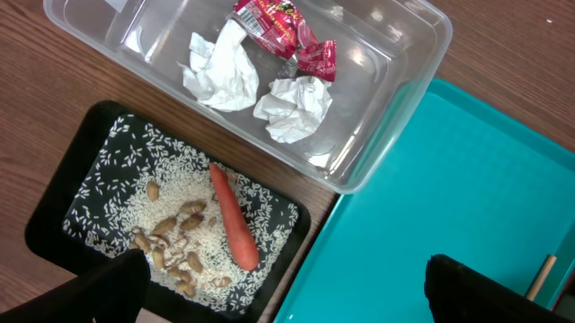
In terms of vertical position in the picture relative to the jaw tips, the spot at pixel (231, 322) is further down.
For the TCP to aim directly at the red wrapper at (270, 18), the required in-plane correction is 2.0cm to the left and 7.4cm up.
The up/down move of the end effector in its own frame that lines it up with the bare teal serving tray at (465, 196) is 12.9cm down.
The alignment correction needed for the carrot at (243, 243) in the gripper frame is 5.1cm to the left and 15.4cm down.
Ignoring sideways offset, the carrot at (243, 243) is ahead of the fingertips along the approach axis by 18.4cm.
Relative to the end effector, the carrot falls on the left.
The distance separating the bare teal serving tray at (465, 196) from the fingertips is 35.4cm.
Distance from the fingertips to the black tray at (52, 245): 38.0cm.
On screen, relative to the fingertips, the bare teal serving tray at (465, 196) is higher.
